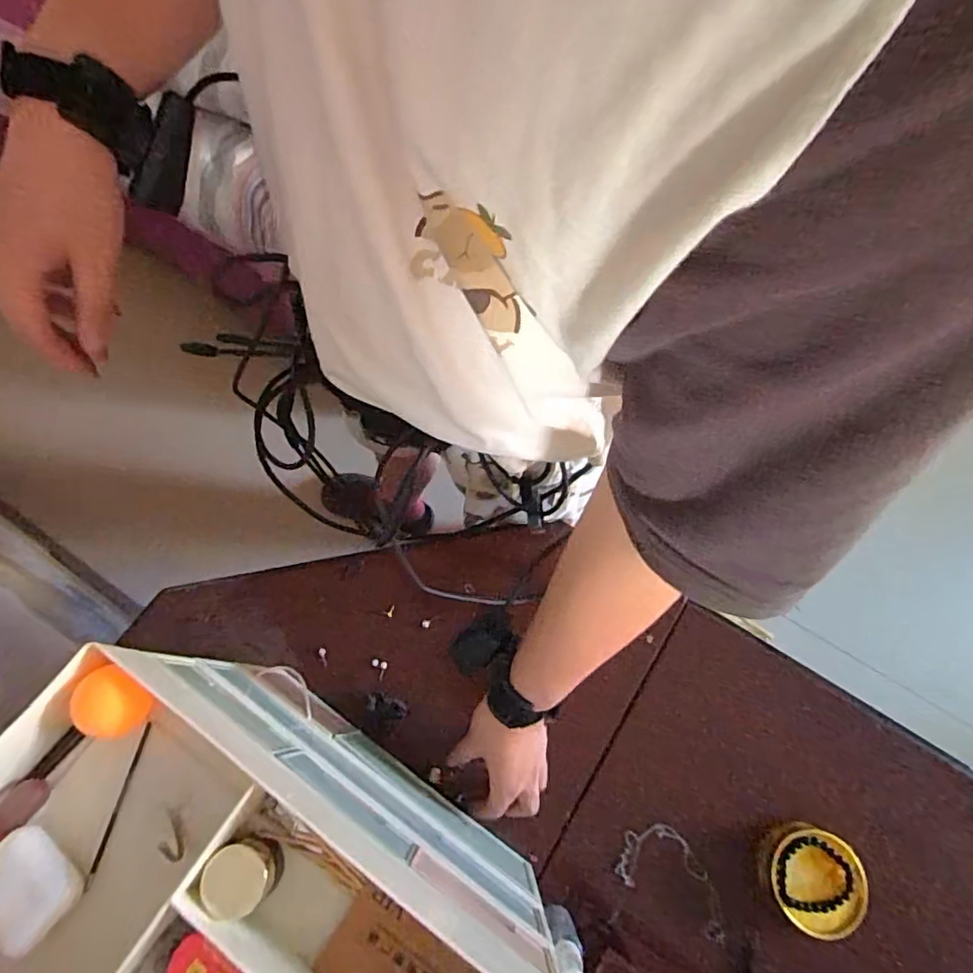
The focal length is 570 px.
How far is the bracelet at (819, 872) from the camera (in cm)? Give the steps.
Edge pixels: (775, 872), (853, 872)
Real size ≈ 6.9 cm
Size in pixels = 853 − 775 = 78 px
Depth = focal length × real size / size in pixels = 570 × 6.9 / 78 = 50.4 cm
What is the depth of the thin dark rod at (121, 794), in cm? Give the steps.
Edge pixels: (150, 721), (88, 883)
Real size ≈ 9.8 cm
Size in pixels = √((150 − 88)² + (883 − 721)²) = 173 px
Depth = focal length × real size / size in pixels = 570 × 9.8 / 173 = 32.3 cm
